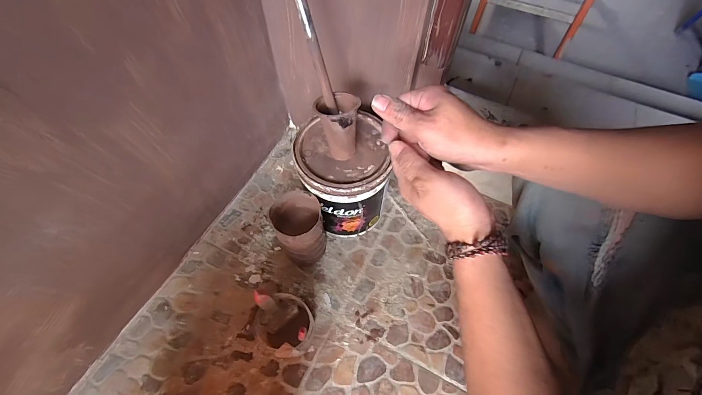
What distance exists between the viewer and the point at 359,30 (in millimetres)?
509

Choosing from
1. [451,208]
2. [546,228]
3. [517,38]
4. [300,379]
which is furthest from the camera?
[517,38]

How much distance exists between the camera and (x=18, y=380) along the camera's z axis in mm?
450

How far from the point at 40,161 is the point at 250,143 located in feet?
1.171

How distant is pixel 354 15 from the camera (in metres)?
0.498

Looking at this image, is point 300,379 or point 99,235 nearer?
point 99,235

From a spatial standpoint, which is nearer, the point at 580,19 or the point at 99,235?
the point at 99,235

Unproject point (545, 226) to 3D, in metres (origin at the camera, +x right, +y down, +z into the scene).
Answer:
(0.224, 0.033, 0.359)

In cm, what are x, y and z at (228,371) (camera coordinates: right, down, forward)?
(-21.5, 30.6, 55.0)

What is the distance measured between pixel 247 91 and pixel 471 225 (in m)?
0.539

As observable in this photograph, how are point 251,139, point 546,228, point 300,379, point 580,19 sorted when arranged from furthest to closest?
point 580,19
point 251,139
point 300,379
point 546,228

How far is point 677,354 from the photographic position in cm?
24.9

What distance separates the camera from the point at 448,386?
539 mm

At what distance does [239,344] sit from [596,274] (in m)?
0.554

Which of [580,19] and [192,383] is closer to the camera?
[192,383]

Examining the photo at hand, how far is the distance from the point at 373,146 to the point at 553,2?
73.05 inches

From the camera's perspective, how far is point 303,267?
2.101 feet

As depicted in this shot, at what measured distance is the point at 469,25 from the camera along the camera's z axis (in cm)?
143.9

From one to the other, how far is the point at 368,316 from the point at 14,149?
1.796 feet

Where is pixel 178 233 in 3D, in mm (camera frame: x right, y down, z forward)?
(-340, 71, 617)

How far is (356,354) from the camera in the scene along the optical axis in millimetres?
561

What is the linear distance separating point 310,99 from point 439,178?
51.5 cm

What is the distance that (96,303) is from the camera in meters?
0.513
